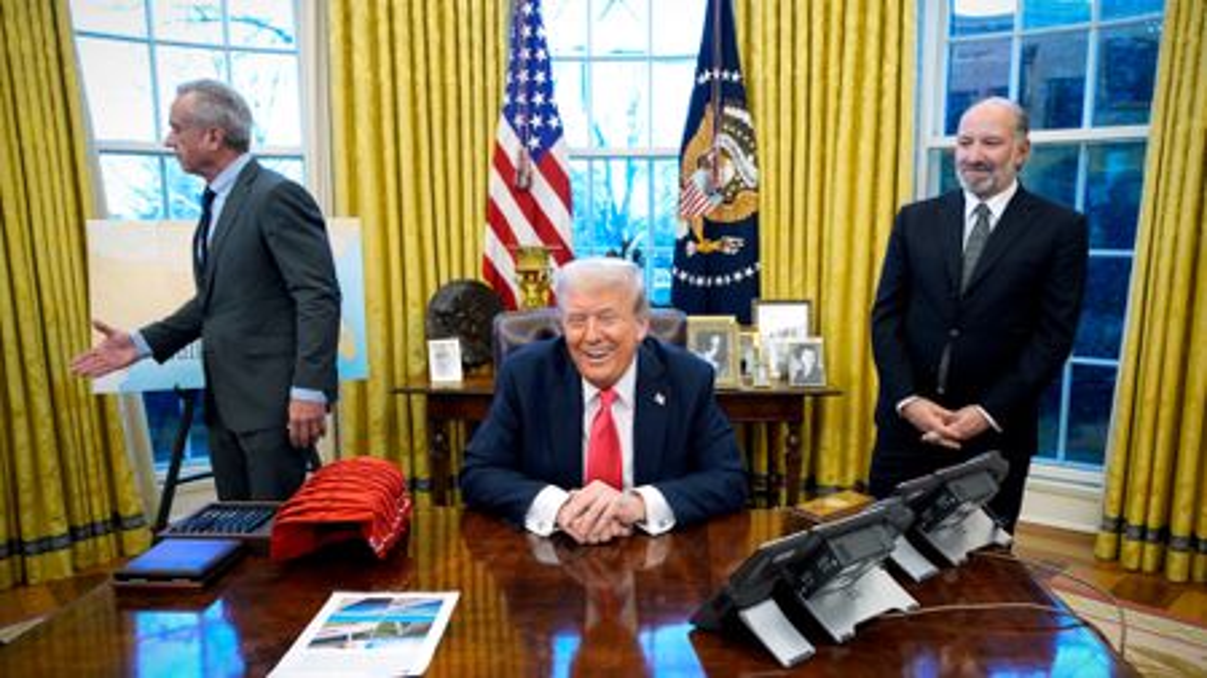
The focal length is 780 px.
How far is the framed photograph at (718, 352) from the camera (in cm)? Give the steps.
Opposite edges: (718, 315), (718, 386)
True size ≈ 28.0 cm
Size in pixels = 386 - 315 = 71 px
Distance = focal length × true size / size in pixels = 780 × 28.0 / 71 = 307.6 cm
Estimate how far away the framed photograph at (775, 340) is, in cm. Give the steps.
Opposite edges: (780, 300), (780, 378)
True size ≈ 33.1 cm
Size in pixels = 378 - 300 = 78 px
Distance = focal length × true size / size in pixels = 780 × 33.1 / 78 = 331.0 cm
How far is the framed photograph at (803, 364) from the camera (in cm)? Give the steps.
Opposite edges: (807, 338), (807, 386)
True size ≈ 19.0 cm
Size in pixels = 386 - 338 = 48 px
Distance = focal length × true size / size in pixels = 780 × 19.0 / 48 = 308.8 cm
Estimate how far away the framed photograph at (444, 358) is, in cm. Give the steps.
Opposite edges: (444, 337), (444, 384)
True size ≈ 18.7 cm
Size in pixels = 384 - 337 = 47 px
Distance = focal length × true size / size in pixels = 780 × 18.7 / 47 = 310.3 cm
